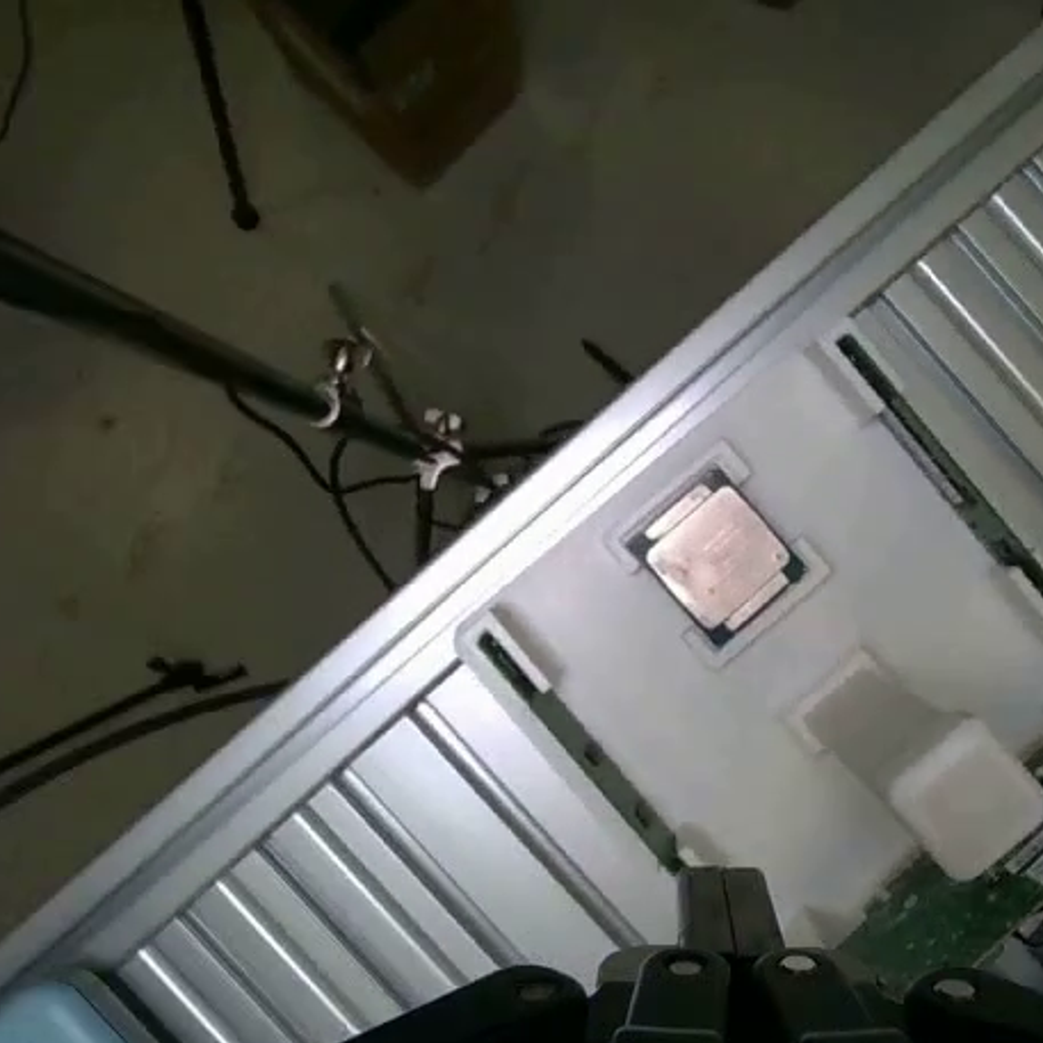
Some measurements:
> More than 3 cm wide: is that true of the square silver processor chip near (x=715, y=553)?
yes
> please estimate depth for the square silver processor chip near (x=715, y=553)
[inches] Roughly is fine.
13 in
